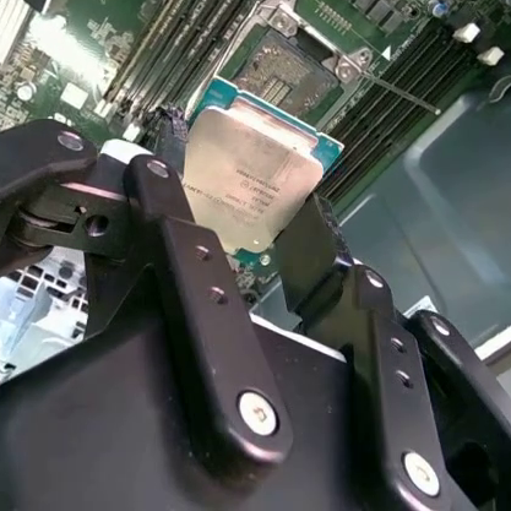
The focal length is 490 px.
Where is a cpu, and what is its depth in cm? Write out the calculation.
Position in the image: (250, 173)
Opposite edges: (186, 142), (300, 205)
Size in the image = √((300 − 186)² + (205 − 142)²) = 130 px
True size ≈ 4.2 cm
Depth = focal length × true size / size in the image = 490 × 4.2 / 130 = 15.8 cm
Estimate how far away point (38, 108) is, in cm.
29.2
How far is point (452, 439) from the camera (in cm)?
10.0
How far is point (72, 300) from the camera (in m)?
0.363
